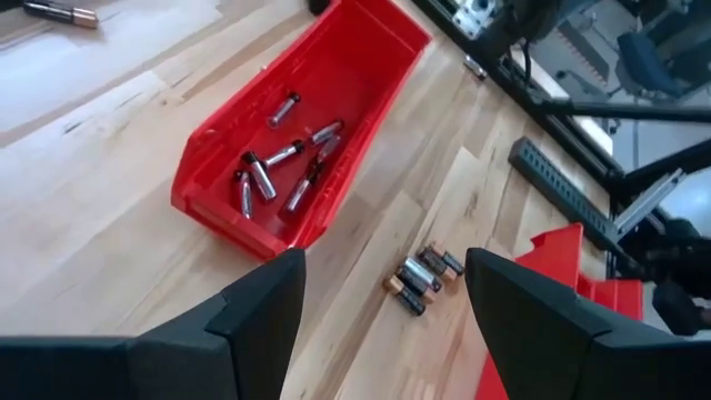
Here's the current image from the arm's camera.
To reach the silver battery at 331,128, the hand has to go left.
